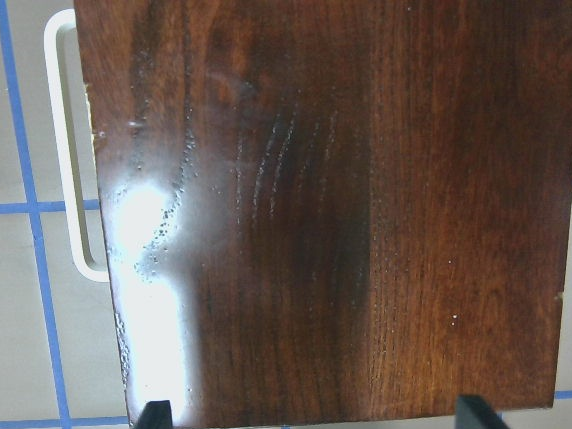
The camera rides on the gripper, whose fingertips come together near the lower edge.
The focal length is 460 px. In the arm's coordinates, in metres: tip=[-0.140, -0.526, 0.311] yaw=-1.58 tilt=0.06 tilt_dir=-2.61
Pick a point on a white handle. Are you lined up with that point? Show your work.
White handle: at (62, 22)
Spot straight below the gripper: (291, 310)
Error right in the image ≈ -0.142 m
Error up in the image ≈ 0.177 m
Image right, in the arm's axes = (cos(yaw), sin(yaw)) = (cos(-1.58), sin(-1.58)) = (-0.009, -1.000)
Image up, in the arm's axes = (-sin(yaw), cos(yaw)) = (1.000, -0.009)
Move = error right * image right + error up * image up = -0.142 * (-0.009, -1.000) + 0.177 * (1.000, -0.009) = (0.178, 0.140) m
Target = tip + move = (-0.140, -0.526) + (0.178, 0.140) = (0.038, -0.386) m
Distance to move = sqrt(0.178^2 + 0.140^2) = 0.226 m
Lined up (within 0.02 m)? 0.226 >= 0.02, so no
